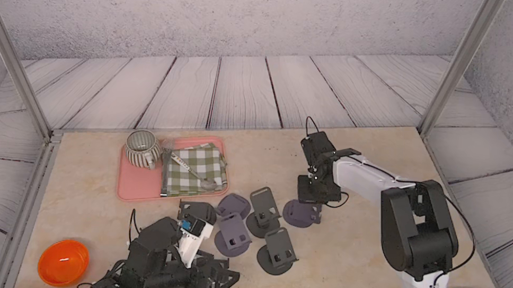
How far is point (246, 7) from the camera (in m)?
0.98
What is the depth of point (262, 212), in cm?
97.2
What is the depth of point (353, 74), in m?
1.13
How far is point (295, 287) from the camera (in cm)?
91.4
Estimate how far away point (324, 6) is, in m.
0.98
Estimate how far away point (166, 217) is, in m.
1.01
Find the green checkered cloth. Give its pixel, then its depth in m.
(206, 161), 1.144 m
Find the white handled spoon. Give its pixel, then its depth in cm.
(210, 184), 107.8 cm
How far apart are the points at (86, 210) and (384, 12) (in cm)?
90.6
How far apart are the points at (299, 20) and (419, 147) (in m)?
0.55
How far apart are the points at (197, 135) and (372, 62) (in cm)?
53.9
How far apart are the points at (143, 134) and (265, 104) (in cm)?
37.4
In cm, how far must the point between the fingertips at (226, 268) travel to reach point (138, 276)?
21.8
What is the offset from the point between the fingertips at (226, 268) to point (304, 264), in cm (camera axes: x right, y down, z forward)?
19.1, 2.8, 13.3
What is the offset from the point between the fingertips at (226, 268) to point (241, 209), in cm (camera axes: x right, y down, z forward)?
4.8, -9.3, 21.4
